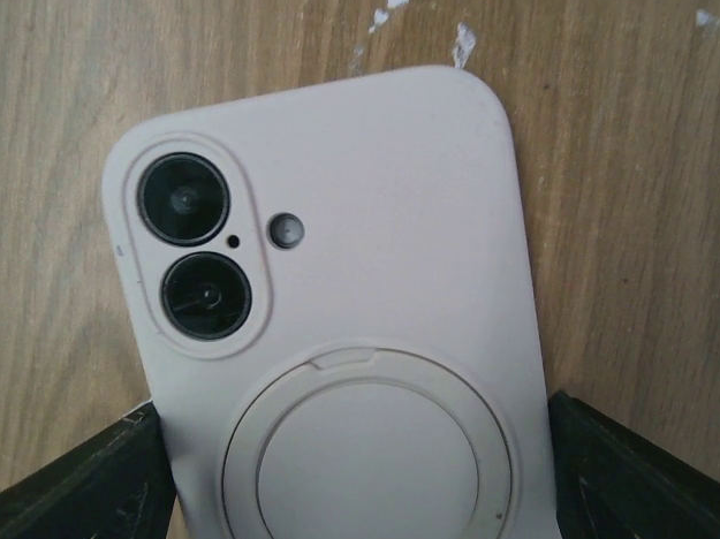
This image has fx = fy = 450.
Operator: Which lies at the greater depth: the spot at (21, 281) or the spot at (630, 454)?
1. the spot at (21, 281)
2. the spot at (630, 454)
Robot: 1
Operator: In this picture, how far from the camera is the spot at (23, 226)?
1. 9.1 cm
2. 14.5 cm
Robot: 1
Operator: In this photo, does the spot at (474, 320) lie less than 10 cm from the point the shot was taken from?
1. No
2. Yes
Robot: 2
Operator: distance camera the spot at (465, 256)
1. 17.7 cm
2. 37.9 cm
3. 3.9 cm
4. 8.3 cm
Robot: 4
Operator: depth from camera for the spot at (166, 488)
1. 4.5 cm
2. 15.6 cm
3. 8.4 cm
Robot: 3
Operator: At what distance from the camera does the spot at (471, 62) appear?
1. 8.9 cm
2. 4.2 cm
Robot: 1
